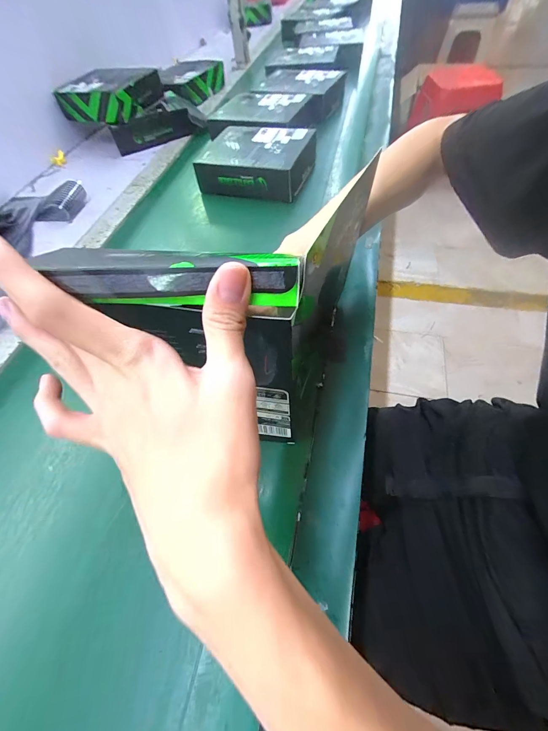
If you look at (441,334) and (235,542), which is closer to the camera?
(235,542)

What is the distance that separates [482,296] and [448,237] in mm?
345

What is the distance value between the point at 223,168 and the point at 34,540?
1.871 feet

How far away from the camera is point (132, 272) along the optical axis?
0.492 feet

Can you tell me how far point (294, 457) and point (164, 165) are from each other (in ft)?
2.216

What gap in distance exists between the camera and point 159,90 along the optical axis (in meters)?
0.695

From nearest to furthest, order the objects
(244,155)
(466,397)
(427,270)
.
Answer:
1. (244,155)
2. (466,397)
3. (427,270)

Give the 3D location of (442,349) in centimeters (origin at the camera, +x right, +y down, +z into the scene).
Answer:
(66.4, -6.2, 121.3)

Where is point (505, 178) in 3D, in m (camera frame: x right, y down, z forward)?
(0.208, -0.168, 0.277)

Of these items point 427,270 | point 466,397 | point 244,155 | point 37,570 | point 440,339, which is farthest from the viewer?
point 427,270

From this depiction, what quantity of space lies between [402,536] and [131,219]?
685 mm

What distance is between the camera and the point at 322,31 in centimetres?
99.5

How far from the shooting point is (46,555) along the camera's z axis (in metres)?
0.278

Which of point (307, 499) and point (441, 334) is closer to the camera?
point (307, 499)

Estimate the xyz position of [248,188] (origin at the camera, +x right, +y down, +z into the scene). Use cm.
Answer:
(-4.4, -30.9, 53.7)

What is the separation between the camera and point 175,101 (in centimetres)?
70.8

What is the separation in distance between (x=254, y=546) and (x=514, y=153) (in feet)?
1.206

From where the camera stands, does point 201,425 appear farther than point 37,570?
No

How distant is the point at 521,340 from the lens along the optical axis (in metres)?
1.186

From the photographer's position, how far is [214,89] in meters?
0.857

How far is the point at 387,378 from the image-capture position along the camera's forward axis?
3.783ft

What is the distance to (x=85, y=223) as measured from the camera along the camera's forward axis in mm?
559

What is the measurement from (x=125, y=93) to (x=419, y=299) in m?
1.247
